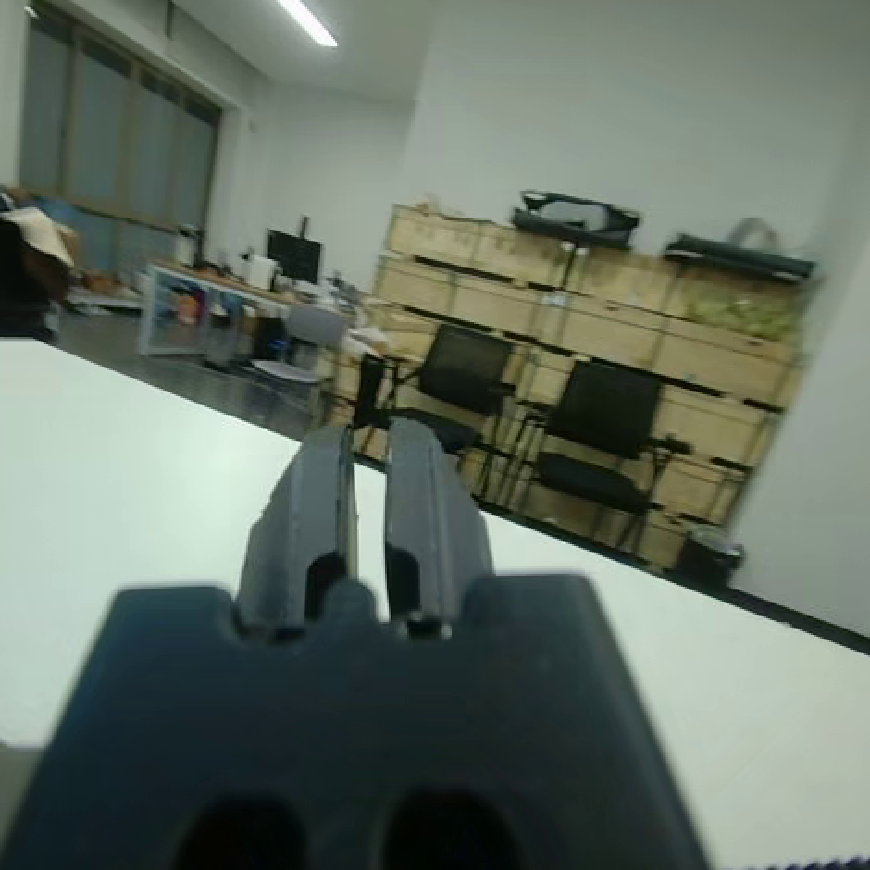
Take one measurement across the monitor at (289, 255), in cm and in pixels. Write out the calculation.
True size ~ 41.7 cm
Edge pixels: (267, 251), (319, 262)
Size in the image = sqrt((319 - 267)**2 + (262 - 251)**2) = 53 px
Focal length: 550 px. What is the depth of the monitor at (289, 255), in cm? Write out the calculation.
Depth = focal length * true size / size in the image = 550 * 41.7 / 53 = 432.7 cm
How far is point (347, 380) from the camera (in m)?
2.929
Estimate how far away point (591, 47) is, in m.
2.704
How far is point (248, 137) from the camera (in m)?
4.883
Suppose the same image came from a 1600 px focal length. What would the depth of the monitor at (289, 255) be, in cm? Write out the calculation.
Depth = focal length * true size / size in the image = 1600 * 41.7 / 53 = 1258.9 cm
